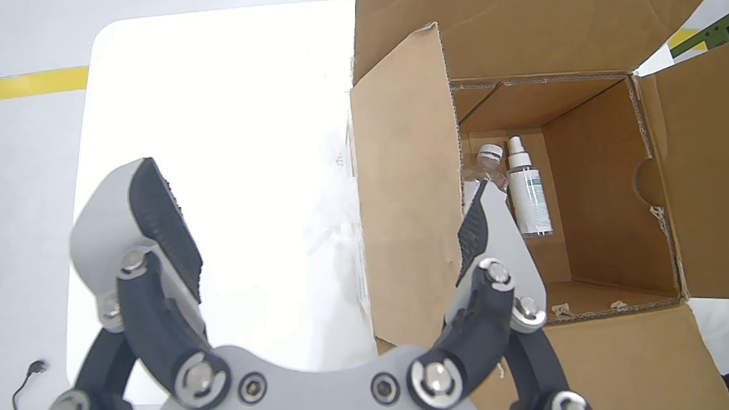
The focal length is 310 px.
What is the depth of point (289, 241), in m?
0.445
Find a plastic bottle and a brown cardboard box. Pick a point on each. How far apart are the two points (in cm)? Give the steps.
Plastic bottle: pixel (524, 178), depth ≈ 41.8 cm
Brown cardboard box: pixel (545, 43), depth ≈ 27.6 cm
Gap across the image ≈ 14.7 cm
Depth gap = 41.8 − 27.6 = 14.2 cm
Distance = √(gap across the image² + depth gap²) = √(14.7² + 14.2²) = 20.4 cm
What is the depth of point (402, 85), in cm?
23.6
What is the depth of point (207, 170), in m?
0.465
